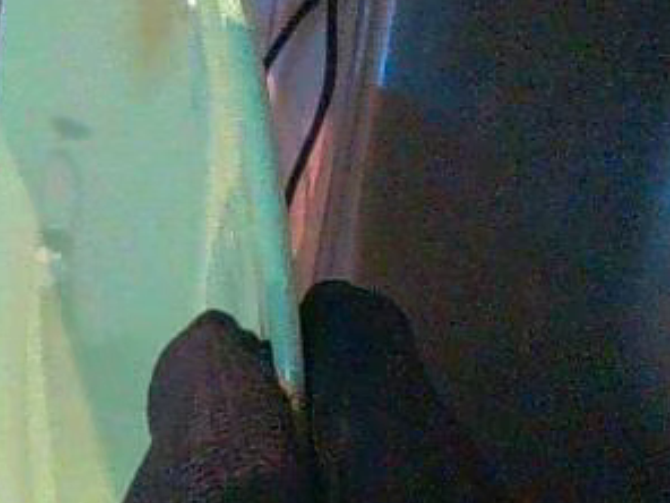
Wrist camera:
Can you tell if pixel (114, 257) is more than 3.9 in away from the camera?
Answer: yes
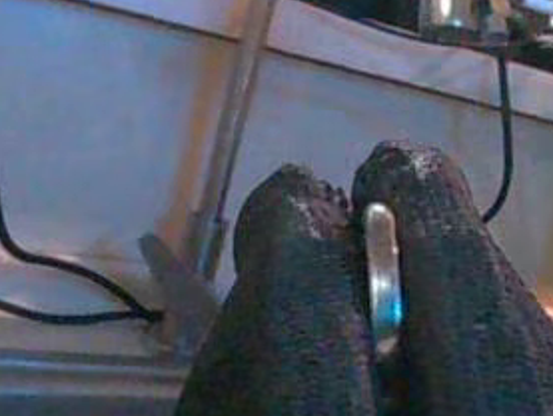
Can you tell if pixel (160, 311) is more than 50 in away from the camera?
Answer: no
